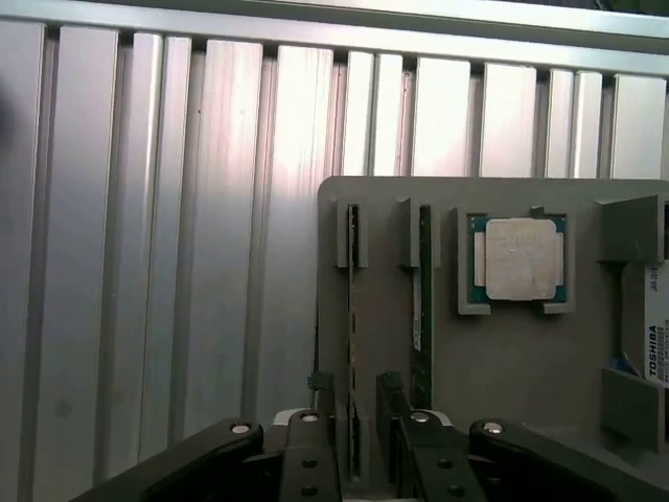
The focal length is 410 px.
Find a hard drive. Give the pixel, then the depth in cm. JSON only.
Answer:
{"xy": [654, 336], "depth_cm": 20.3}

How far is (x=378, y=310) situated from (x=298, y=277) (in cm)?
4.8

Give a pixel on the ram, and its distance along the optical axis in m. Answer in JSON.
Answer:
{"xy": [352, 303], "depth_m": 0.206}

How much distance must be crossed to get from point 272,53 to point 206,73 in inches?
1.57

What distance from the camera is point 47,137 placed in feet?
0.744

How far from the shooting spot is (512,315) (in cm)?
22.9

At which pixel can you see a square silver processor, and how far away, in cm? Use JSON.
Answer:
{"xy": [520, 258], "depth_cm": 21.6}

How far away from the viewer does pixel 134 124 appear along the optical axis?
0.227m

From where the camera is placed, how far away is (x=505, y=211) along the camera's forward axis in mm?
229

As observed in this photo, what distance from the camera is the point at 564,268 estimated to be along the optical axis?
0.722ft

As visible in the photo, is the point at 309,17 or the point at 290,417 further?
the point at 309,17

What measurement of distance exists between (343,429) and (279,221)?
0.380 feet

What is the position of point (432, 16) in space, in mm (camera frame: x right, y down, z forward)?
(57, -139, 237)

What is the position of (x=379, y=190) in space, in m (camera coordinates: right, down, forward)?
(0.026, -0.036, 0.227)

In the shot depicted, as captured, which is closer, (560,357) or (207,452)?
(207,452)

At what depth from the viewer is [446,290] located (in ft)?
0.742

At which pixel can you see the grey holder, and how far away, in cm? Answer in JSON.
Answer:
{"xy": [503, 365], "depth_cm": 22.9}

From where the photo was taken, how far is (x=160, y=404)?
227 mm

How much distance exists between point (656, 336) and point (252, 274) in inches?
8.28

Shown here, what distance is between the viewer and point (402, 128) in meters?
0.237
